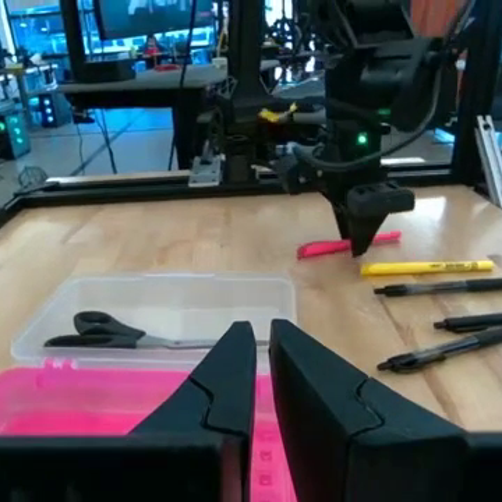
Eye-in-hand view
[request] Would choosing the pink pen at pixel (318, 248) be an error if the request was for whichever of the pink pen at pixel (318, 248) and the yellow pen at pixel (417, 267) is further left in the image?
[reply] No.
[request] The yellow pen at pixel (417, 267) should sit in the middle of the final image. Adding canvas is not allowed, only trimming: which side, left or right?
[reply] Left.
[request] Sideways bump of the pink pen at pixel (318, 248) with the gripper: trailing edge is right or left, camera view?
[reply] Left.
